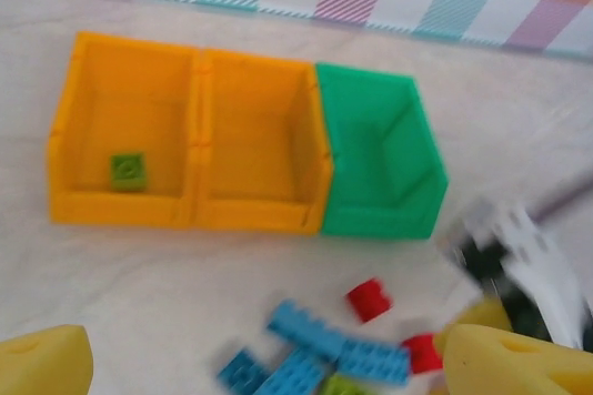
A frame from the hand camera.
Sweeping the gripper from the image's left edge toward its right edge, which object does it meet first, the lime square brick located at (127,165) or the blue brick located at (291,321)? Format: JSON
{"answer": "the lime square brick"}
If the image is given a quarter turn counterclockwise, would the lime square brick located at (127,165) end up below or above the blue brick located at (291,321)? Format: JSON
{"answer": "below"}
